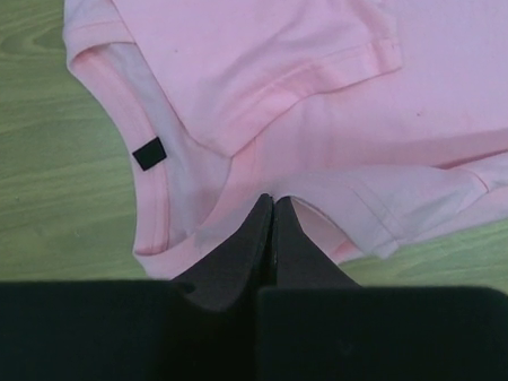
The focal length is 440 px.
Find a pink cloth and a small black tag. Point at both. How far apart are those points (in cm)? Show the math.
Pink cloth: pixel (411, 54), depth ~ 32.3 cm
Small black tag: pixel (148, 155), depth ~ 30.8 cm
Offset in the image plane ~ 20.1 cm
Depth offset = 32.3 - 30.8 = 1.5 cm
Distance = sqrt(offset in the image plane**2 + depth offset**2) = sqrt(20.1**2 + 1.5**2) = 20.2 cm
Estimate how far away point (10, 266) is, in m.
0.31
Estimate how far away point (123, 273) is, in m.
0.32
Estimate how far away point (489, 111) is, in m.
0.33
